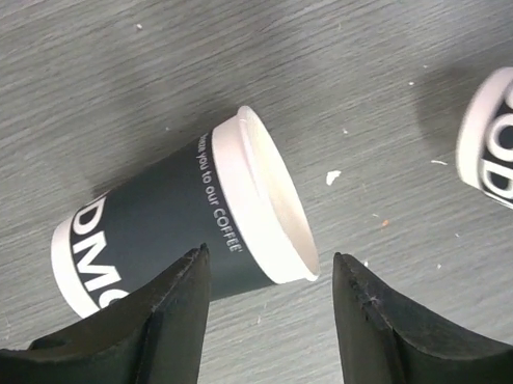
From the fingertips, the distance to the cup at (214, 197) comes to four centimetres.
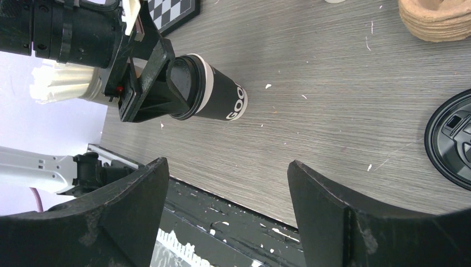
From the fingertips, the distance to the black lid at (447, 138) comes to twenty-one centimetres.
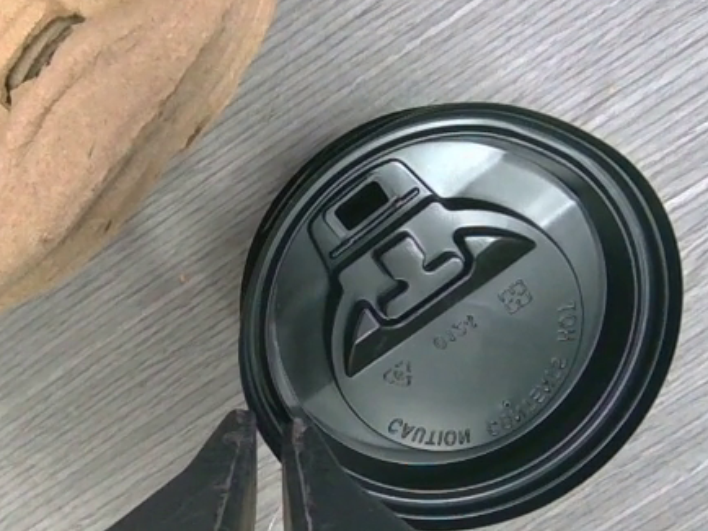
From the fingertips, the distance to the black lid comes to five centimetres.
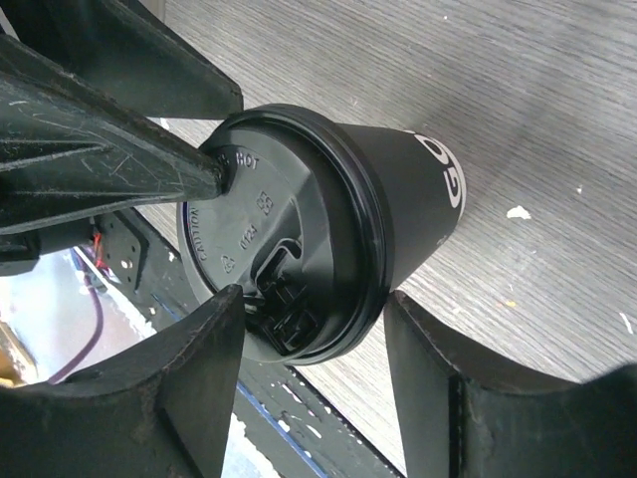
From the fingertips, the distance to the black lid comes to three centimetres.
